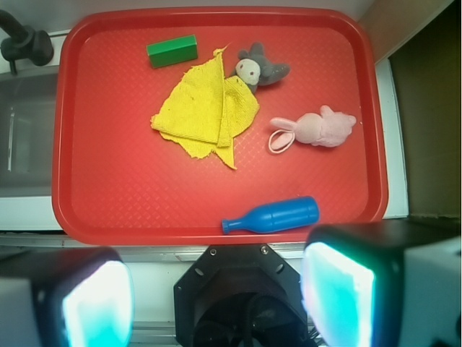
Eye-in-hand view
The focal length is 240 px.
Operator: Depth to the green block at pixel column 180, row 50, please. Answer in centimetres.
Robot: The green block at pixel column 180, row 50 sits about 28.6cm away.
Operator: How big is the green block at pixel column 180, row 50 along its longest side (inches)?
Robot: 2.4in.
